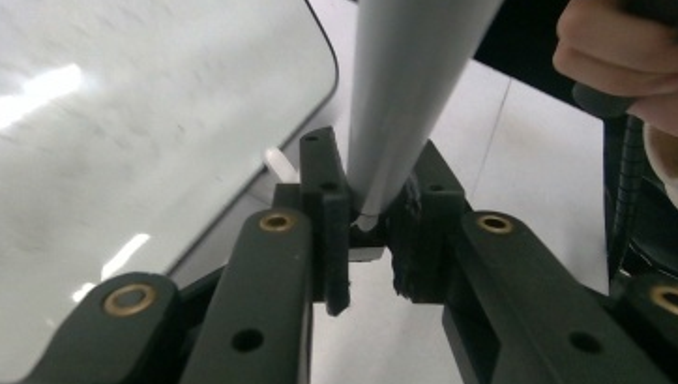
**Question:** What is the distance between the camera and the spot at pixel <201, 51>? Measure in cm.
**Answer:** I'd say 20.3 centimetres.

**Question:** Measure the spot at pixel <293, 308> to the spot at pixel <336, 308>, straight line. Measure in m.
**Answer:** About 0.035 metres apart.

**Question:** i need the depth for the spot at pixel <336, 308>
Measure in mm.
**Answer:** I'd estimate 92 millimetres.

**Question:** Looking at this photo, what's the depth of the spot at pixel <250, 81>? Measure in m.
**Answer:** Maybe 0.226 metres.

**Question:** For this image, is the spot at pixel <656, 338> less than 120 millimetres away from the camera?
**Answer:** Yes

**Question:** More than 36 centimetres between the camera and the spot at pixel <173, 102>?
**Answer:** No

